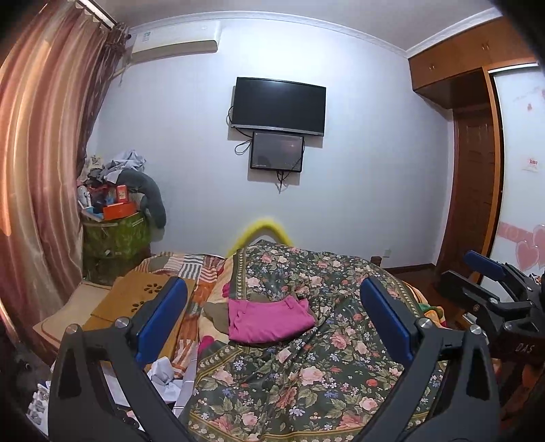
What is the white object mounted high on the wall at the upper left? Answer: An air conditioner
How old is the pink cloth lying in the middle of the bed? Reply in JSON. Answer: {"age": null, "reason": "The photo does not show how old the pink cloth is."}
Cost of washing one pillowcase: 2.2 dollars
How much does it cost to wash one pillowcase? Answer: 2.2 dollars
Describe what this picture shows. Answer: A robot gripper with blue pads is in front of a bed with a flowery cover in a room with pale walls, two dark screens on the wall, a curtain on the left and brown wooden cabinets on the right.
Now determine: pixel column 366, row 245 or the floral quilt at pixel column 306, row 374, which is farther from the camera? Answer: Pixel column 366, row 245
